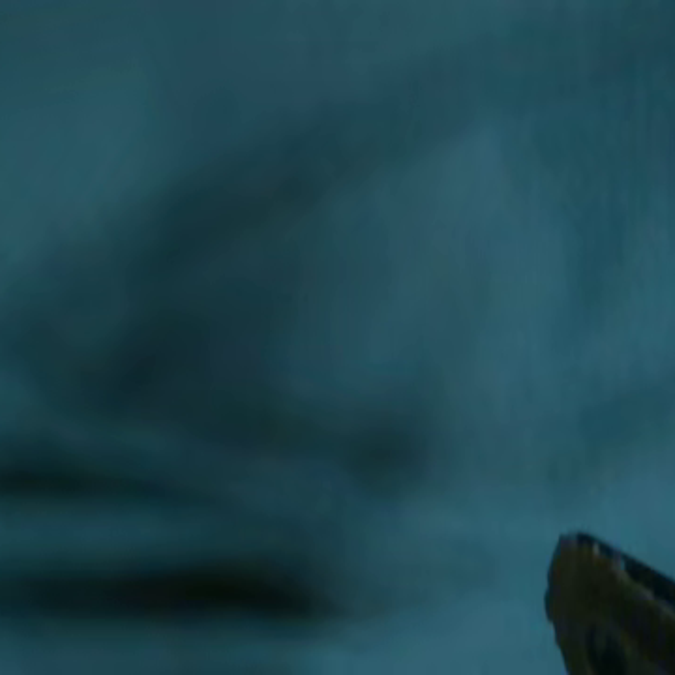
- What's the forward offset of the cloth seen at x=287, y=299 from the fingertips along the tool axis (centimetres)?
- About 13.5 centimetres
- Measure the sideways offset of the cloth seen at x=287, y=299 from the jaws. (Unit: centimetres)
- 0.9 centimetres right
